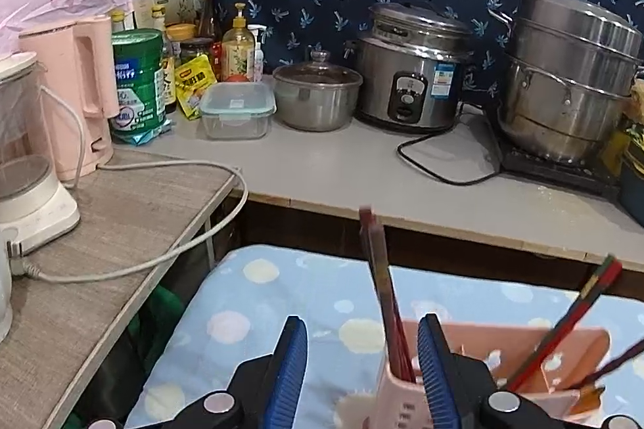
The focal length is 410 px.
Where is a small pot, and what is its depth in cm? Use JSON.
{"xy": [316, 96], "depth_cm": 77.7}
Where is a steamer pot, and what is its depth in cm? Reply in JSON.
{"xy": [570, 76], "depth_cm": 64.6}
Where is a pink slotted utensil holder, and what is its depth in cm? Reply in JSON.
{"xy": [413, 424], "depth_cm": 26.0}
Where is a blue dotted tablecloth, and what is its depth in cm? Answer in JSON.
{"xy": [253, 319], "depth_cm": 44.8}
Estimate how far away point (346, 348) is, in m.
0.431
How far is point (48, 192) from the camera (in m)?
0.423
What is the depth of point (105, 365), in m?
0.484
